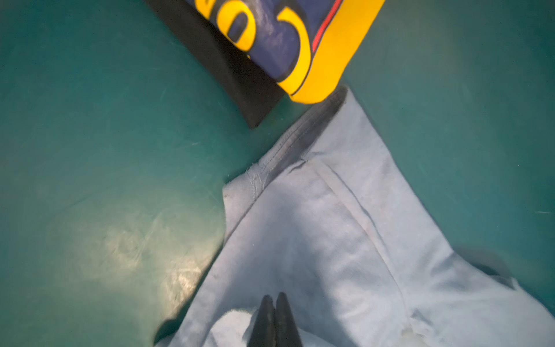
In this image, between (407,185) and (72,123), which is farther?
(407,185)

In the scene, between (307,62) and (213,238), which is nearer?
(307,62)

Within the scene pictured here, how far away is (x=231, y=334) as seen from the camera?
0.159 meters

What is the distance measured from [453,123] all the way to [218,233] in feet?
0.757

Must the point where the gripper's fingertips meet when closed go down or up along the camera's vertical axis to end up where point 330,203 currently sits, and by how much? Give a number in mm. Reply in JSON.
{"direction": "up", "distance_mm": 34}

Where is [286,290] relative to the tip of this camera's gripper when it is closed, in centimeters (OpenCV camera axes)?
(1.2, 3.8, 7.7)

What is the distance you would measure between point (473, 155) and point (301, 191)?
17.9 centimetres

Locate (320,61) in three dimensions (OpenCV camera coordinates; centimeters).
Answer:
(2.3, -5.5, 9.6)

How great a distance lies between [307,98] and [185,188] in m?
0.106

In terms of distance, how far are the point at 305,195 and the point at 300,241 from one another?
0.039m

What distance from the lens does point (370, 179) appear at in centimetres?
17.3

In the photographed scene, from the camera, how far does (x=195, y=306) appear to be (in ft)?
0.521

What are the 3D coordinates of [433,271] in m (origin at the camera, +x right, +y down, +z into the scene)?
(0.164, 0.086, 0.200)

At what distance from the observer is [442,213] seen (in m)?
0.197

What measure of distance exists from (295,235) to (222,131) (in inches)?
3.85

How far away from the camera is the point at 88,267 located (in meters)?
0.143

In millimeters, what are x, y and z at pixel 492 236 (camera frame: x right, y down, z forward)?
(245, 57, 217)

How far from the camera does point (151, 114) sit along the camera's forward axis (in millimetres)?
132

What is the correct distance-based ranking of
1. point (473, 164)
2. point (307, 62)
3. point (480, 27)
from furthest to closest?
point (473, 164) > point (480, 27) > point (307, 62)

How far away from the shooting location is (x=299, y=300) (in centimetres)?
17.4

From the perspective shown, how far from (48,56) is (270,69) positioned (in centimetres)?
13.7

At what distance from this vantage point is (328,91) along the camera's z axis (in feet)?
0.353

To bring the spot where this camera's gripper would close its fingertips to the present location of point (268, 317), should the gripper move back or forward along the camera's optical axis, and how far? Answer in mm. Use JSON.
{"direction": "back", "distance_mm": 20}

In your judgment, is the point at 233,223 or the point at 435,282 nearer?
the point at 233,223

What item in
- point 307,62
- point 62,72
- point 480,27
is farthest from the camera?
point 480,27

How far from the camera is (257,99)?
127 mm

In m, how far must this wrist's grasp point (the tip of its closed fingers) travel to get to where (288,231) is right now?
0.072
